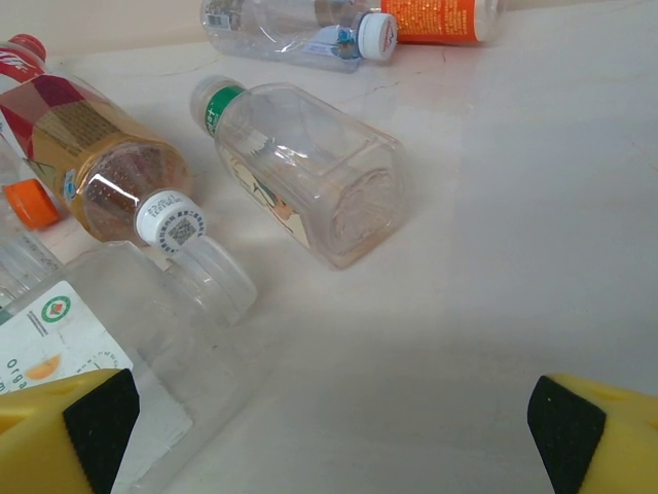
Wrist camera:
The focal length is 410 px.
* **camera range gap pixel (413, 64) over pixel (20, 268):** 137 mm
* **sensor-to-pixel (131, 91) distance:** 380 mm
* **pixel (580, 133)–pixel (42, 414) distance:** 291 mm
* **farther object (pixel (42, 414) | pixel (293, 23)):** Pixel (293, 23)
